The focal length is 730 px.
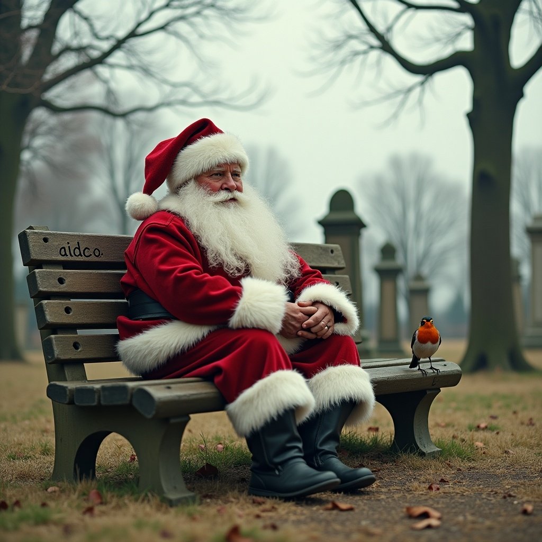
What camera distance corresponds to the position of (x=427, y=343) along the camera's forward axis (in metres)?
4.12

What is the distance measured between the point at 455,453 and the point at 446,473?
1.69 ft

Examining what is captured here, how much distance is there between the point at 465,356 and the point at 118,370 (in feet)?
21.1

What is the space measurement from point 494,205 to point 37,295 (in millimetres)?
8832

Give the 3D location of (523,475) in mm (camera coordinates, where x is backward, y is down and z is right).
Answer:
(-3896, 1091, 1351)

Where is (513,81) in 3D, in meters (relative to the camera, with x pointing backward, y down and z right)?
(-11.28, -2.94, 3.76)

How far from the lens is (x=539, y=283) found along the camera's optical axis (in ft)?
61.6

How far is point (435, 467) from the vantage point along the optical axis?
13.4 ft

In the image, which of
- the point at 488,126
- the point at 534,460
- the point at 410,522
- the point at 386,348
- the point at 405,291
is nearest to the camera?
the point at 410,522

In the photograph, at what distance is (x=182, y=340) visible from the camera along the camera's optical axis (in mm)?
3395

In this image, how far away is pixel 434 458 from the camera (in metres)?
4.38

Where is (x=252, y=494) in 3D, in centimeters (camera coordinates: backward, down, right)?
(-327, 100, -8)

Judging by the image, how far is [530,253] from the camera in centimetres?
1911

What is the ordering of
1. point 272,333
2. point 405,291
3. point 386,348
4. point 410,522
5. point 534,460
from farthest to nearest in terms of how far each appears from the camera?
1. point 405,291
2. point 386,348
3. point 534,460
4. point 272,333
5. point 410,522

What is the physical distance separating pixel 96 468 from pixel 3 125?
476 inches

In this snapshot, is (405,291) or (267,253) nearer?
(267,253)

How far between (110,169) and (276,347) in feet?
141

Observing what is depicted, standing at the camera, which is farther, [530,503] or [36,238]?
[36,238]

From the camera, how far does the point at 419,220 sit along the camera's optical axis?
169 feet

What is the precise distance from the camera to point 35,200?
65.2 feet

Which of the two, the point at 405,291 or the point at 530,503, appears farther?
the point at 405,291

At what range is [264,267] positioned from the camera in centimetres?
392

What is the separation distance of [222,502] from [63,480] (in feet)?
3.14
